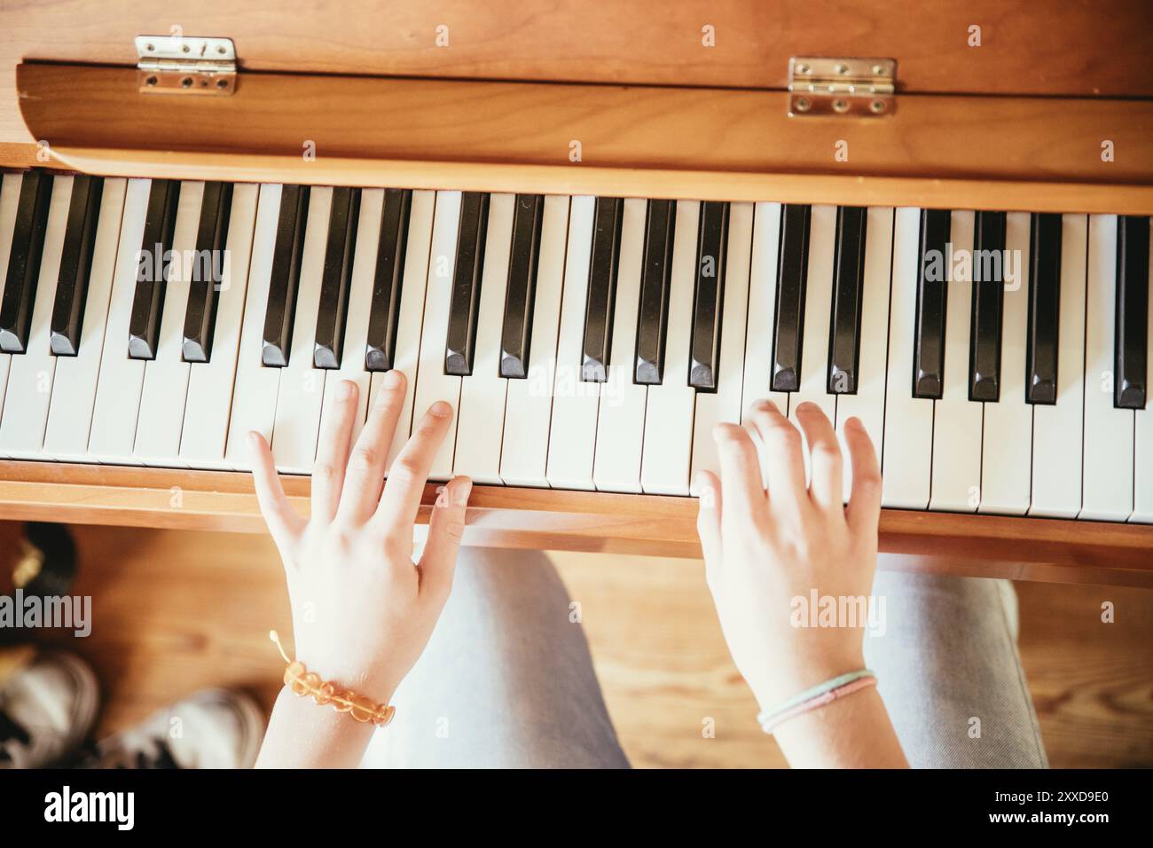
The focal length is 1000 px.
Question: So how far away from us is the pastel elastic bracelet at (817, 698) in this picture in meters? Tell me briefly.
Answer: Depth: 0.469 m.

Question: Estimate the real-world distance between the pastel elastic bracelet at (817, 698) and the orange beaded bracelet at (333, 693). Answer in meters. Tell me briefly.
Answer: Just about 0.233 m.

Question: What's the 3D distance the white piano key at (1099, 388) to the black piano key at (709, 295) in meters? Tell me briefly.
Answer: About 0.199 m.

